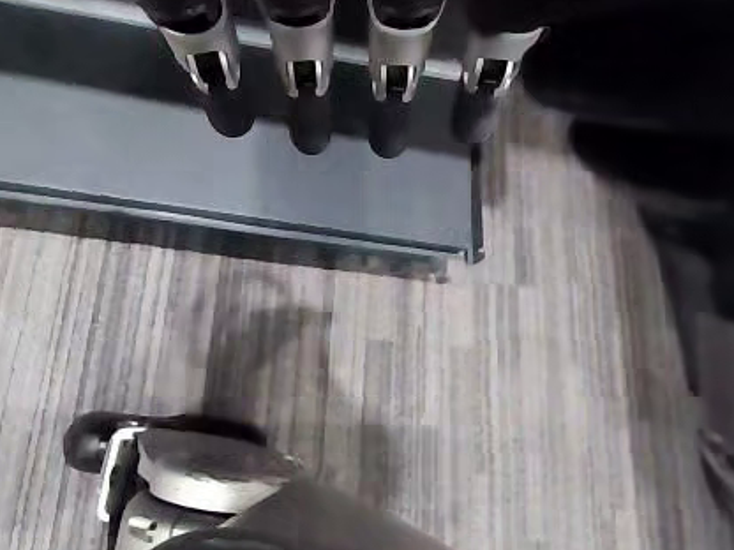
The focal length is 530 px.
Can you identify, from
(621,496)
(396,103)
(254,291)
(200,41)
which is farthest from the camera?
(621,496)

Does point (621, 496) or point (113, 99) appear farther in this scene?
point (621, 496)

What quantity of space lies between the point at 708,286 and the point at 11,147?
1.641 ft

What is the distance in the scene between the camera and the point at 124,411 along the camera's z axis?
54.2 centimetres

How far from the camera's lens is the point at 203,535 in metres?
0.172

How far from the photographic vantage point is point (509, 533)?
623 millimetres

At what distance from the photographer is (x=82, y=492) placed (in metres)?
0.516

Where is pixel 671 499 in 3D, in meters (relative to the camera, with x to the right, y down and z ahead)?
(0.389, 0.287, 0.691)

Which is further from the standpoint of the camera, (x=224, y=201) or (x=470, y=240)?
(x=470, y=240)

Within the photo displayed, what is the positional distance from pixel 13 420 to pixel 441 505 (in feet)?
1.463

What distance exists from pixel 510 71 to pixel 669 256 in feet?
0.199

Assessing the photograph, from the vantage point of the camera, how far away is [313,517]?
208mm

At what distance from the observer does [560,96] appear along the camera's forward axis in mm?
82

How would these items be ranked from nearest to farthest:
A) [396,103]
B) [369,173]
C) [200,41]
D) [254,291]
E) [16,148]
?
[200,41], [396,103], [16,148], [369,173], [254,291]

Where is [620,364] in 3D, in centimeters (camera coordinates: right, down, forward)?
(33.9, 11.9, 71.9)

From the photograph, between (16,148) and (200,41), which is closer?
(200,41)

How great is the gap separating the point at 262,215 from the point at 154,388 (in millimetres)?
218

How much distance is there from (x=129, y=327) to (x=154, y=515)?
0.280m

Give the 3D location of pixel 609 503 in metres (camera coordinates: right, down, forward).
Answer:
(0.299, 0.281, 0.666)

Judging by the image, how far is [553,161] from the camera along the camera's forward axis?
771mm

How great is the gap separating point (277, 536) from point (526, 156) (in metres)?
0.684

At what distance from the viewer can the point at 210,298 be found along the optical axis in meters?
0.591

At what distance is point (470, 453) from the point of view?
633 millimetres
